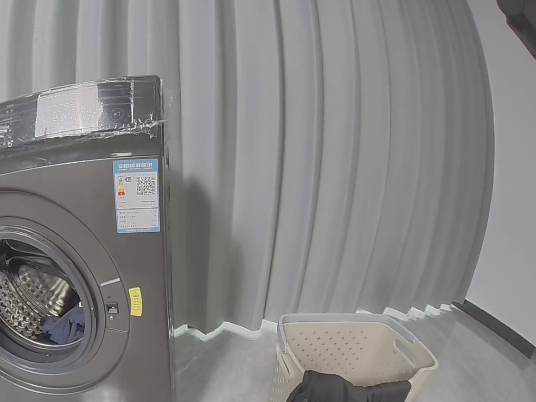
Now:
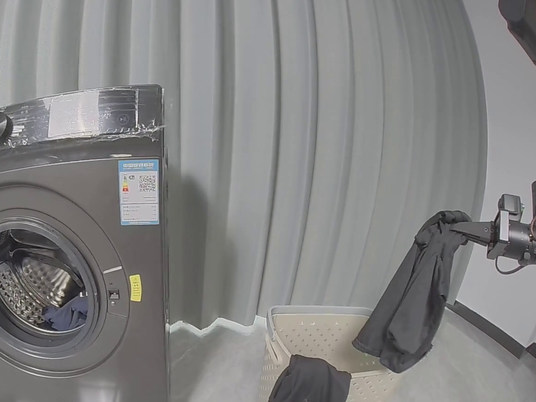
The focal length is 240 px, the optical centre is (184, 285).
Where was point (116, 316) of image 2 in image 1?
[115, 331]
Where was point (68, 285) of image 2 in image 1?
[67, 293]
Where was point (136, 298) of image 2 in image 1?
[136, 312]
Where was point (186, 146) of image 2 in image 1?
[187, 146]
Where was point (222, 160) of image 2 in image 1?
[226, 160]
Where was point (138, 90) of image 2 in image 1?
[133, 82]
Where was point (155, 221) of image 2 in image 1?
[155, 228]
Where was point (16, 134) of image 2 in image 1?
[1, 135]
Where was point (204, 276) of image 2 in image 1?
[209, 281]
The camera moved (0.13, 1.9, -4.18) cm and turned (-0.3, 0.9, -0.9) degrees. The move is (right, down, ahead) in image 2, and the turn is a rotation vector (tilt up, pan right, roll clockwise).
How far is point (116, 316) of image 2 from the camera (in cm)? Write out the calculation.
Same point in image 1: (115, 331)
Lens distortion: small
Corrected for the turn = (115, 331) rotated by (0.3, -0.9, 0.9) degrees = (110, 329)
Shift in y = 329 - 316 = 13 px
Pixels from centre = 329 - 285 = 44 px
Depth = (focal length × move down - pixels from centre × move ahead) / shift = (240 × 1.9 - 44 × (-4.18)) / 13 = (456 - (-183.92)) / 13 = 639.92 / 13 = 49.2 cm
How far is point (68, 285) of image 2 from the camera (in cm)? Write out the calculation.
Same point in image 1: (67, 293)
Lens distortion: too large to triangulate
Estimated depth ≈ 80.3 cm
